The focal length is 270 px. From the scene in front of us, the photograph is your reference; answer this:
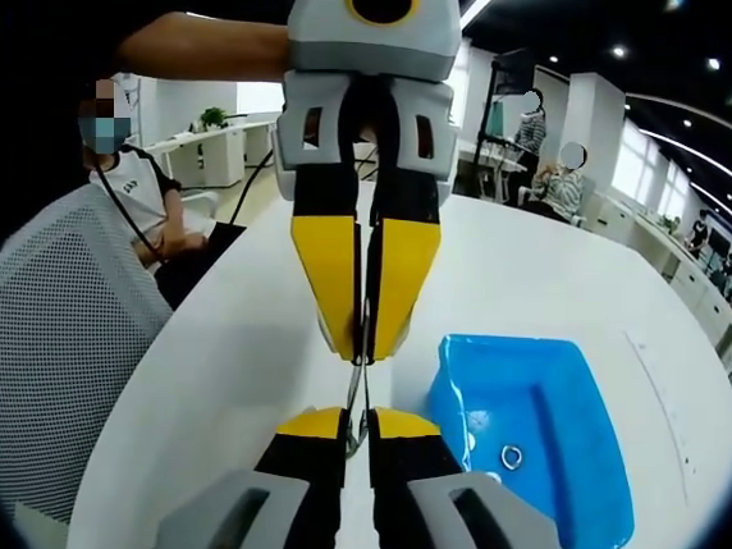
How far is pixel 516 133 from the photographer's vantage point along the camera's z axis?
4.890 ft

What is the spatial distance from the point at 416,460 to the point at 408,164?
0.102 metres

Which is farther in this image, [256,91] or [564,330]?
[256,91]

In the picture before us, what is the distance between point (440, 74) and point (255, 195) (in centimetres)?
291.7

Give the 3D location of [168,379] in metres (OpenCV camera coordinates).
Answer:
(-0.155, 0.080, 0.158)

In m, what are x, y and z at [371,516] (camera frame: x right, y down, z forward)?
(0.004, 0.135, 0.107)

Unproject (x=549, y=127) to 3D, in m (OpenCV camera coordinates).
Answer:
(2.870, -2.345, 3.047)

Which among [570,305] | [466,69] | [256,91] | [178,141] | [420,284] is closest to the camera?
[420,284]

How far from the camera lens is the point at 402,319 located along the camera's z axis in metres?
0.085

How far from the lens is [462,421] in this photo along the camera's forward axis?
112 mm

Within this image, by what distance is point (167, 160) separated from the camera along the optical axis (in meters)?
1.961

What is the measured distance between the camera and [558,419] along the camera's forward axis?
149 millimetres

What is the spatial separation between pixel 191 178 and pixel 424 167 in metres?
3.907

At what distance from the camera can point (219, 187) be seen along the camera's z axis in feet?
9.587

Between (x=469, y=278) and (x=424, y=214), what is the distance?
253mm

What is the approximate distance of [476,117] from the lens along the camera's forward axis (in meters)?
3.334

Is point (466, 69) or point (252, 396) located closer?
point (252, 396)

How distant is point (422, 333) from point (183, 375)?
0.682ft

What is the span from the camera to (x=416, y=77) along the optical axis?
10.4cm

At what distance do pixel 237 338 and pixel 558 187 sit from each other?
2261 millimetres

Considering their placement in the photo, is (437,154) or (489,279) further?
(489,279)

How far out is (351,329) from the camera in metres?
0.083

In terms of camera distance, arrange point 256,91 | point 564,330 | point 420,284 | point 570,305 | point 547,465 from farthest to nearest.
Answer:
point 256,91
point 570,305
point 564,330
point 547,465
point 420,284
